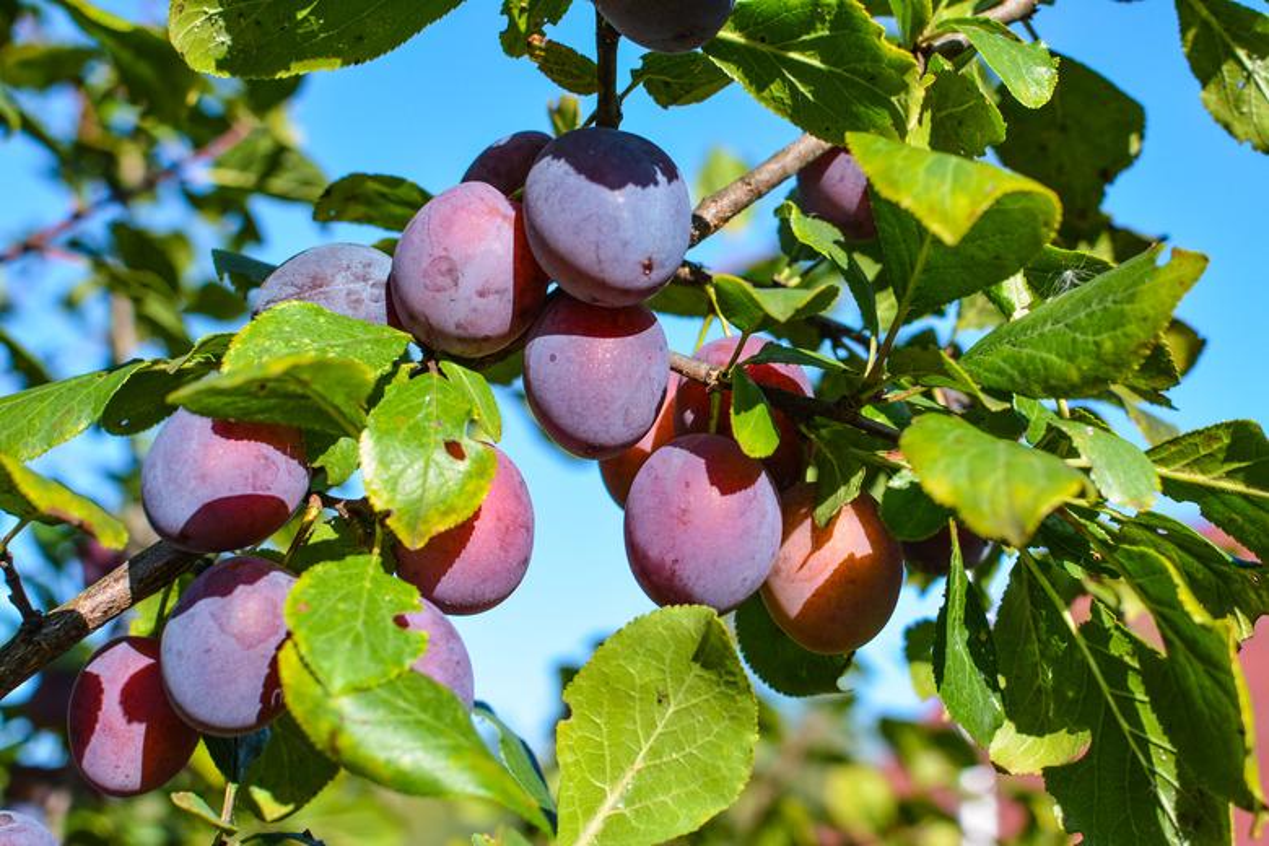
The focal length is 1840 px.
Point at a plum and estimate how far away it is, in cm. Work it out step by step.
Location: (702, 524)
Opposite edges: (700, 604), (703, 435)
Apparent span = √((703 - 700)² + (604 - 435)²) = 169 px
Actual span ≈ 4.2 cm
Distance from the camera = focal length × actual span / apparent span = 1840 × 4.2 / 169 = 45.7 cm
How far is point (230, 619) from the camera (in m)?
0.423
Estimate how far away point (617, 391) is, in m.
0.445
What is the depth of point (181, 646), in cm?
42.6
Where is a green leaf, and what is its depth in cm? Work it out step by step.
Location: (402, 737)
Opposite edges: (282, 682), (545, 822)
Apparent span = √((545 - 282)² + (822 - 682)²) = 298 px
Actual span ≈ 6.1 cm
Distance from the camera = focal length × actual span / apparent span = 1840 × 6.1 / 298 = 37.7 cm
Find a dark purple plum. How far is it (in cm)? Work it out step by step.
Location: (607, 215)
Opposite edges: (570, 132), (645, 298)
Apparent span = √((645 - 570)² + (298 - 132)²) = 182 px
Actual span ≈ 4.3 cm
Distance from the camera = focal length × actual span / apparent span = 1840 × 4.3 / 182 = 43.5 cm
